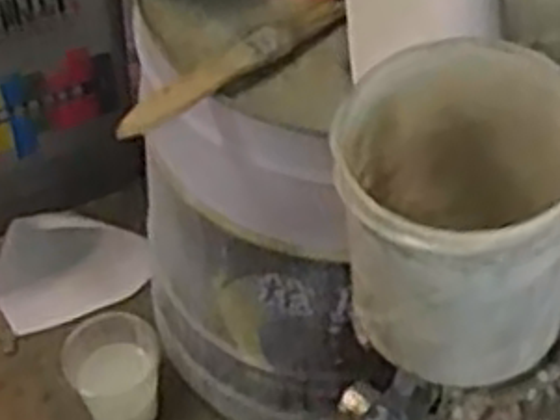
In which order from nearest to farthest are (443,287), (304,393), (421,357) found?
(443,287) < (421,357) < (304,393)

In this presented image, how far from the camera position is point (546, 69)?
1.428 feet

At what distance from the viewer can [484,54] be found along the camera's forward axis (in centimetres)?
44.4

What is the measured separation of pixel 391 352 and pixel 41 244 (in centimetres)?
49.7

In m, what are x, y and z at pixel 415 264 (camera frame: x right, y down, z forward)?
(0.047, 0.019, 0.414)

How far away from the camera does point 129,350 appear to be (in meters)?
0.847

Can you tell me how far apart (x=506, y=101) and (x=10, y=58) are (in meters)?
0.530

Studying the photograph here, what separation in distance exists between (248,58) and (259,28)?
2.5 centimetres

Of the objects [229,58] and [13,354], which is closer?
[229,58]

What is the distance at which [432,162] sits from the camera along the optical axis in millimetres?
497

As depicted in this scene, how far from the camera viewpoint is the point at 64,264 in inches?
36.47

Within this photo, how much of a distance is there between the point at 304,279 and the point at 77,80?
0.308 metres

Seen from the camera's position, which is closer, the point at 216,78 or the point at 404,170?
the point at 404,170

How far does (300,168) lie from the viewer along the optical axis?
2.038 ft

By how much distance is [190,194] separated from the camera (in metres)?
0.690

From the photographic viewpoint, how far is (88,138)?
93.3 centimetres

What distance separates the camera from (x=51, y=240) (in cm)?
91.7

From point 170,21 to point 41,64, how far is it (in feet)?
0.940

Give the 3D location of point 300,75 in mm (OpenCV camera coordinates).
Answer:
(11, -73, 632)

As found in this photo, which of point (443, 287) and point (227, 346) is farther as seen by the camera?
point (227, 346)

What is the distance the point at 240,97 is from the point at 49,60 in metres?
0.332

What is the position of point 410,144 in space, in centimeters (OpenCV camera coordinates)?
(5.4, -2.8, 49.0)

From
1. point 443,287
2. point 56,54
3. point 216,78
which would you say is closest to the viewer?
point 443,287
